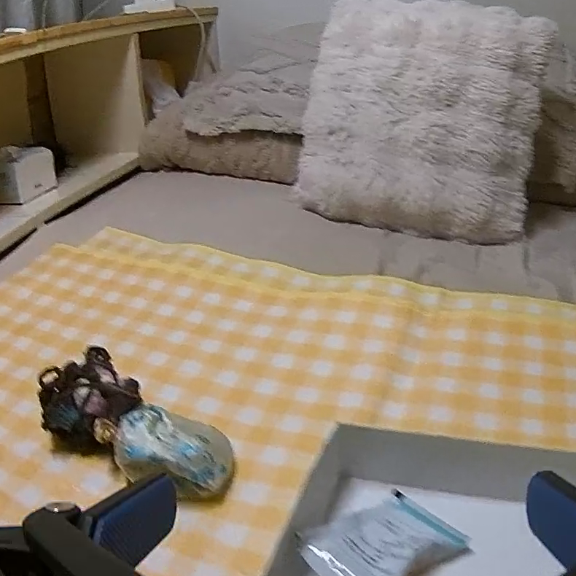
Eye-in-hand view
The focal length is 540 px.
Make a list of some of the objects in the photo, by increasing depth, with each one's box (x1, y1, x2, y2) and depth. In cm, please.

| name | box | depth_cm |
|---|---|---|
| brown hair scrunchie | [38, 346, 142, 448] | 38.6 |
| beige pillow | [140, 101, 302, 184] | 90.9 |

